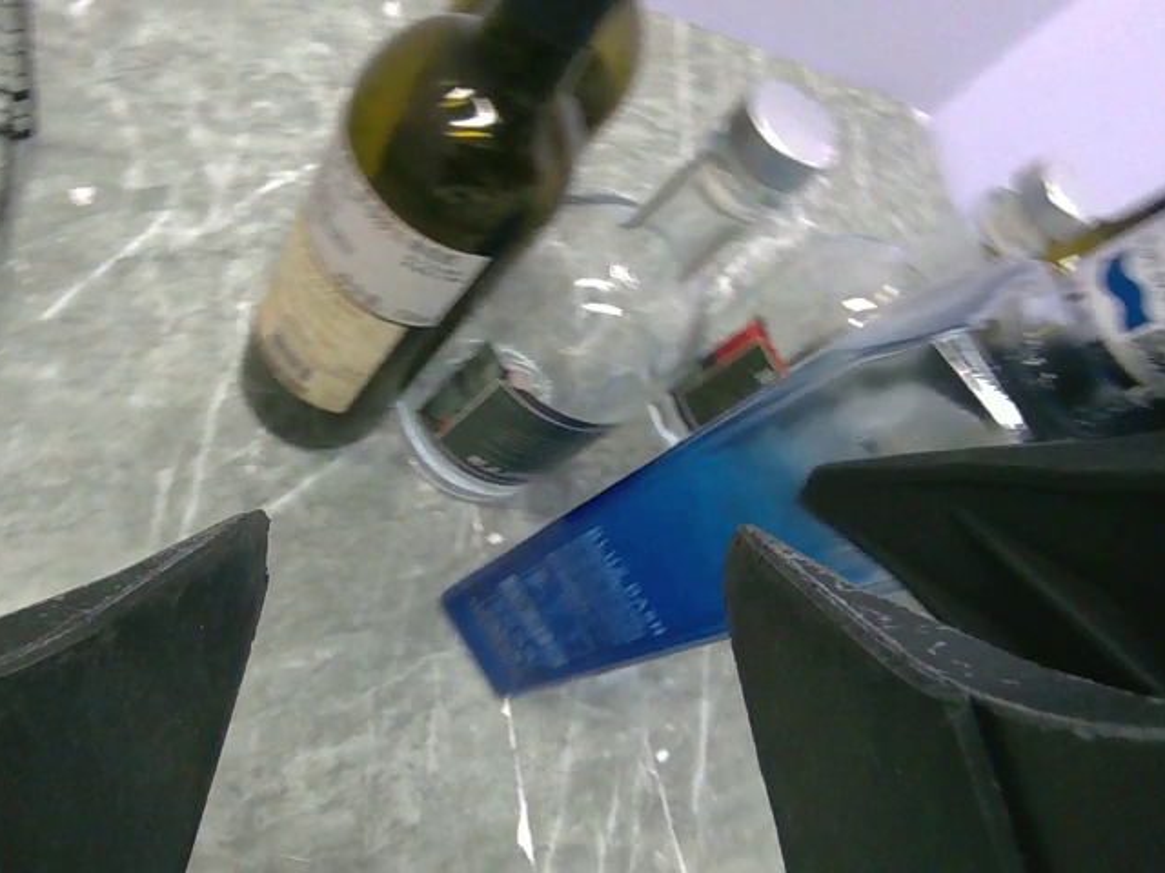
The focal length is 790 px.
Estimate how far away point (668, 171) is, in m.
0.593
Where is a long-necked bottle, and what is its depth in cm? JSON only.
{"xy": [577, 346], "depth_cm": 30.1}
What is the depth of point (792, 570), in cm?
11.6
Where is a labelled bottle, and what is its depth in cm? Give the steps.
Pixel: (445, 171)
Opposite edges: (322, 165), (516, 249)
Size in the image = sqrt((516 - 322)^2 + (249 - 165)^2) = 211 px
Physical size: about 6.4 cm
Depth = focal length * physical size / size in the image = 790 * 6.4 / 211 = 24.0 cm
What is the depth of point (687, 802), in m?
0.405
